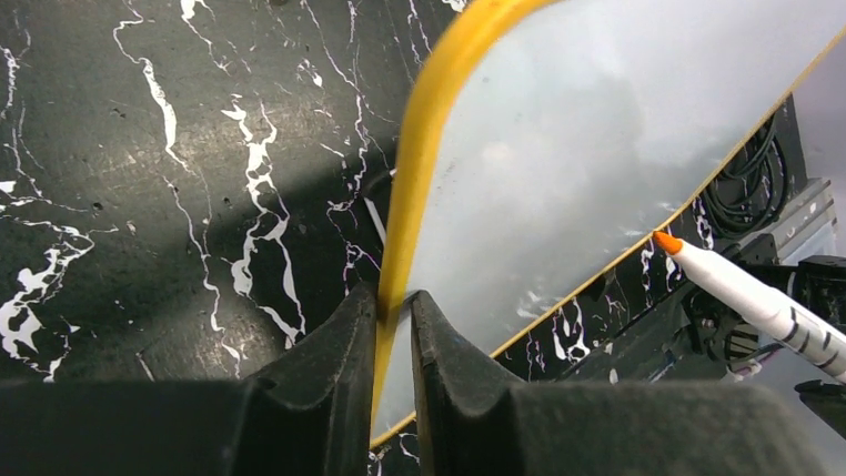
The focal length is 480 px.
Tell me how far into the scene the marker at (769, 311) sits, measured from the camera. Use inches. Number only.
4
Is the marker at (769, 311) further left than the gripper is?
No
